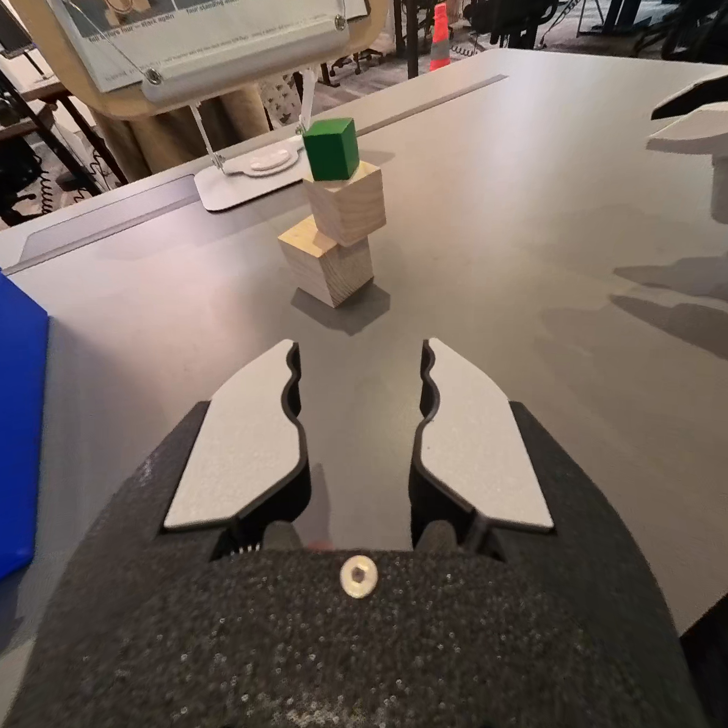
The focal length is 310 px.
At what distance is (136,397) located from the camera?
9.19 inches

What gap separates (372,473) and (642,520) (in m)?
0.127

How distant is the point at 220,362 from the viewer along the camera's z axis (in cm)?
24.2

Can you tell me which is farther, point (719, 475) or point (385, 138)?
point (385, 138)

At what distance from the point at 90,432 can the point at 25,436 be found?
3.6cm

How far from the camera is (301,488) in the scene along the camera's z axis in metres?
0.073

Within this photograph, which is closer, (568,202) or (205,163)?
(568,202)

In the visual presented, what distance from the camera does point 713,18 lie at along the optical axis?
135.7cm

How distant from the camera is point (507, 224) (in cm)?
28.6

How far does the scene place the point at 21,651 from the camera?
5.84 inches

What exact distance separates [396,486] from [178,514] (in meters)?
0.123

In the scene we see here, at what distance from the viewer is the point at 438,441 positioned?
0.256 feet

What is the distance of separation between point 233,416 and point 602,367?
208 mm

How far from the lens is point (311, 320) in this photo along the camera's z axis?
0.253 metres

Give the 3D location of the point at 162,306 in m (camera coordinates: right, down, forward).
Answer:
(-0.197, -0.057, 0.299)

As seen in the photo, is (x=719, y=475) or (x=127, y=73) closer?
(x=719, y=475)

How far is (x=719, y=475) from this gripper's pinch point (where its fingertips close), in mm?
181

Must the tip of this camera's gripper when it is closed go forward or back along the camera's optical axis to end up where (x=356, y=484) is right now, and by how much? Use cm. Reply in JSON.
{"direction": "forward", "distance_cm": 2.6}

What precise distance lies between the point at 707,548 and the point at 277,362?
19.5 centimetres

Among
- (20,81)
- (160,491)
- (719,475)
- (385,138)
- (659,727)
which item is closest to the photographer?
(659,727)

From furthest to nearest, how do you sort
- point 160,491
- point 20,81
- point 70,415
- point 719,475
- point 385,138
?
point 20,81 → point 385,138 → point 70,415 → point 719,475 → point 160,491

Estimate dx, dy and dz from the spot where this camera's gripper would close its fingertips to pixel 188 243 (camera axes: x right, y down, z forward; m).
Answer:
(-0.208, -0.133, 0.221)

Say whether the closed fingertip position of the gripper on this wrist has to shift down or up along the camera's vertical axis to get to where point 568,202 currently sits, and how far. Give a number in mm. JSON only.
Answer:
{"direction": "up", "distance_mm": 144}

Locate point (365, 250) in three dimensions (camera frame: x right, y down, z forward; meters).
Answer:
(0.001, -0.092, 0.248)

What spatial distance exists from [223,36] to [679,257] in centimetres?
44.6

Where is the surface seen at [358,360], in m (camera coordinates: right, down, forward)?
(-0.004, -0.002, 0.220)

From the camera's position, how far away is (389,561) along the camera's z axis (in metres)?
0.051
